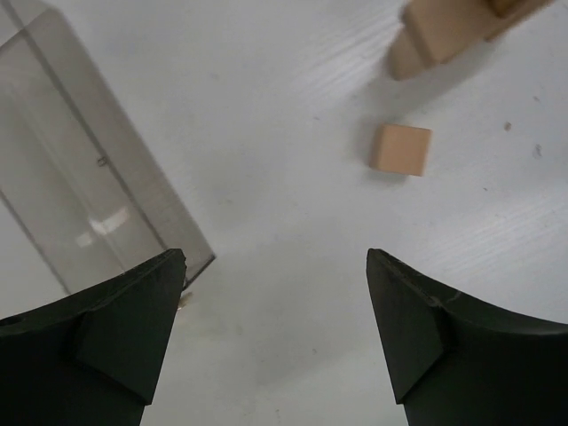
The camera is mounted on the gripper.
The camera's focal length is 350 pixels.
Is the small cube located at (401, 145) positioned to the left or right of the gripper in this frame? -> Right.
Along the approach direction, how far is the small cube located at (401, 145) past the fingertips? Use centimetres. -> 9.1 cm.
